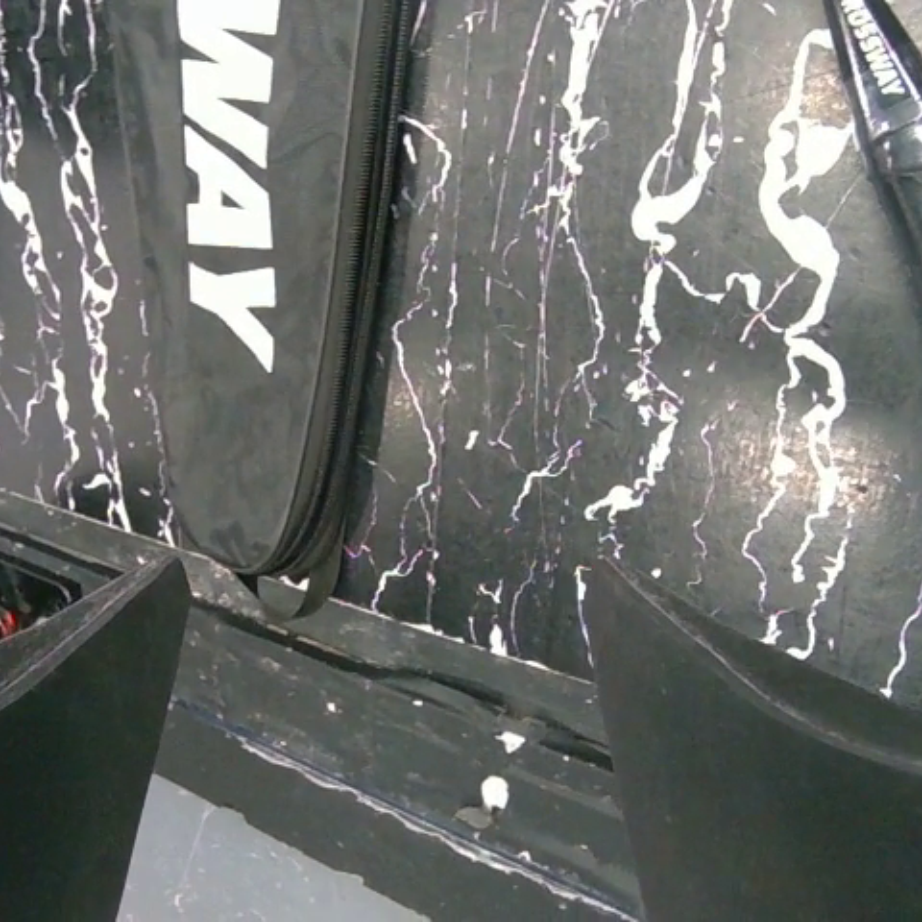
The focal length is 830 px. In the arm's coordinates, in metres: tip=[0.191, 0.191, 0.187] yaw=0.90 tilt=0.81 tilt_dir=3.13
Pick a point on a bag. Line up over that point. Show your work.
Bag: pixel (258, 77)
Going straight down, the gripper lands at: (658, 422)
Error right in the picture: about -0.168 m
Error up in the picture: about 0.126 m
Picture right, in the arm's axes = (cos(yaw), sin(yaw)) = (cos(0.90), sin(0.90)) = (0.622, 0.783)
Picture up, in the arm's axes = (-sin(yaw), cos(yaw)) = (-0.783, 0.622)
Move = error right * picture right + error up * picture up = -0.168 * (0.622, 0.783) + 0.126 * (-0.783, 0.622) = (-0.203, -0.053) m
Target = tip + move = (0.191, 0.191) + (-0.203, -0.053) = (-0.012, 0.138) m
Length of the move = sqrt((-0.203)^2 + (-0.053)^2) = 0.210 m
Already lined up (within 0.02 m)? 0.210 >= 0.02, so no
